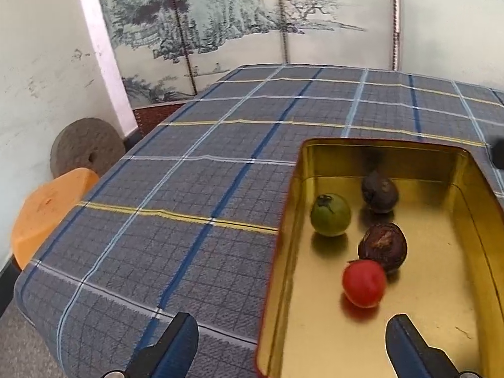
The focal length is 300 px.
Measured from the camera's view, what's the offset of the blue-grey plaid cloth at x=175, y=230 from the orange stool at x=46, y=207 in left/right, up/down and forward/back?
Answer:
Right by 57 cm, down by 7 cm and back by 35 cm.
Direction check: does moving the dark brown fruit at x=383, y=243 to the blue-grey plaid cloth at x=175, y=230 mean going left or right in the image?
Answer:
Left.
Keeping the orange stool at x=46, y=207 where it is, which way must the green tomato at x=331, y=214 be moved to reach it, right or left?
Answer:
Left.
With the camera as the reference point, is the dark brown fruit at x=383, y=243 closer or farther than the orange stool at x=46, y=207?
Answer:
Closer.
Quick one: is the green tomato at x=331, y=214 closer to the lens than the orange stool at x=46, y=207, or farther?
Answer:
Closer.
